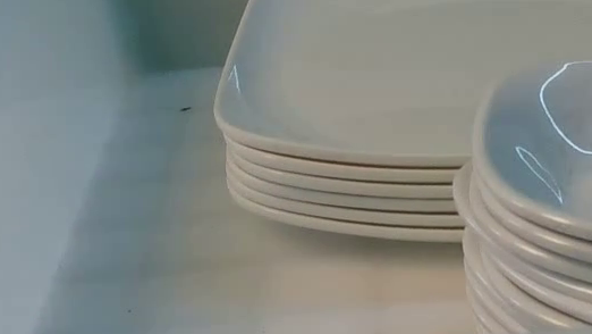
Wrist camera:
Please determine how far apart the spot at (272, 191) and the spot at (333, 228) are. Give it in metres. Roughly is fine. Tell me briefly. Measured point to point, the spot at (272, 191) and the spot at (333, 228) are 0.03 metres apart.
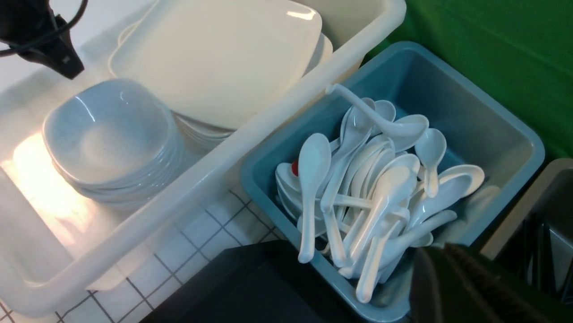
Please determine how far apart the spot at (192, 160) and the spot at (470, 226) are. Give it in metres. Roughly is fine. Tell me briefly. Measured point to point, the spot at (192, 160) and the spot at (470, 226) are 0.34 metres apart.
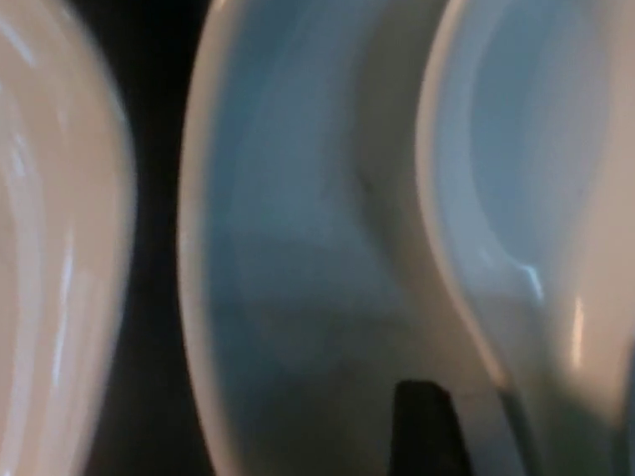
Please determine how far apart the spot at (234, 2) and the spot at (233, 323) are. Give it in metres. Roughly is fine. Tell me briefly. Measured point to point, the spot at (234, 2) and the spot at (233, 323) are 0.05 metres apart.
